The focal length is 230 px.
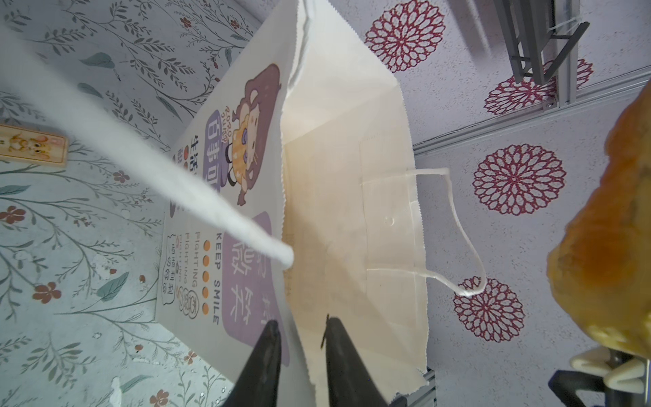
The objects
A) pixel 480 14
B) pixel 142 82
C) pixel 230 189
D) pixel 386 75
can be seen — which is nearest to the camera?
pixel 230 189

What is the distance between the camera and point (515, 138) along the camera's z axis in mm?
717

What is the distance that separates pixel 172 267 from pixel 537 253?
88.2 centimetres

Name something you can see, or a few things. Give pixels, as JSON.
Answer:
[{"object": "small wooden block", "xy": [32, 144]}]

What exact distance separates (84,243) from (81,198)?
0.047 metres

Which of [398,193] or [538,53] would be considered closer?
[398,193]

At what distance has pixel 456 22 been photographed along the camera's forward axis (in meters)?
0.473

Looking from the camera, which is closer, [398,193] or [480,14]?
[398,193]

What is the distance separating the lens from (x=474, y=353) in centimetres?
69.7

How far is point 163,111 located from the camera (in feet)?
1.081

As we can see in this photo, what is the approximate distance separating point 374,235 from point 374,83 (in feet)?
0.407

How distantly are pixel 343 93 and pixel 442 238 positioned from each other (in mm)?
793

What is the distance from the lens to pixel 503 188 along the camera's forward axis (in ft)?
2.352

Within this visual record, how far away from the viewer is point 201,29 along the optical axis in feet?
1.219

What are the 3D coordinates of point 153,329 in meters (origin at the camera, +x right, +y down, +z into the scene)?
(-0.192, 0.148, 0.280)

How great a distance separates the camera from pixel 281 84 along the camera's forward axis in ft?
0.345

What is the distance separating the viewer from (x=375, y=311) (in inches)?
7.78

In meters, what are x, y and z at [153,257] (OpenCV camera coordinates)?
(-0.201, 0.068, 0.293)
